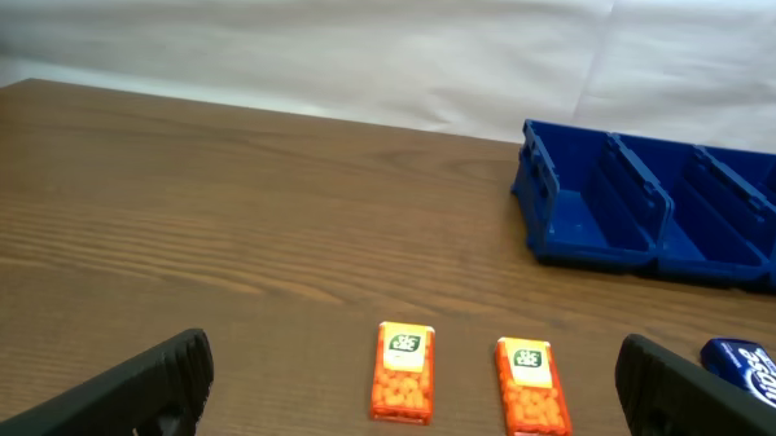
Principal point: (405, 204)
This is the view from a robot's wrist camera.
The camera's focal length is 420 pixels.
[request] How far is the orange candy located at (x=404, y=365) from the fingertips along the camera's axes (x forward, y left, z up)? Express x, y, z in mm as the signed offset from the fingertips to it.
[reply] [170, 1, -67]
